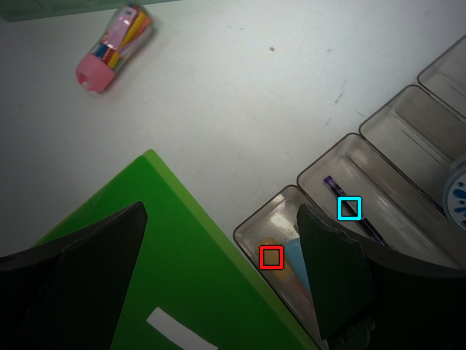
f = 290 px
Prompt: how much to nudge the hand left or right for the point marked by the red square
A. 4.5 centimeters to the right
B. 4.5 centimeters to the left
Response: A. 4.5 centimeters to the right

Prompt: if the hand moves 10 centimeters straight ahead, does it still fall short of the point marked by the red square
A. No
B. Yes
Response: A. No

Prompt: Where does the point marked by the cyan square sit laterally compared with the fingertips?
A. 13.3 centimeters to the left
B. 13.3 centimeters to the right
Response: B. 13.3 centimeters to the right

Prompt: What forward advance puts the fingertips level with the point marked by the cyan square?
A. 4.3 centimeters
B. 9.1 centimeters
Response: B. 9.1 centimeters

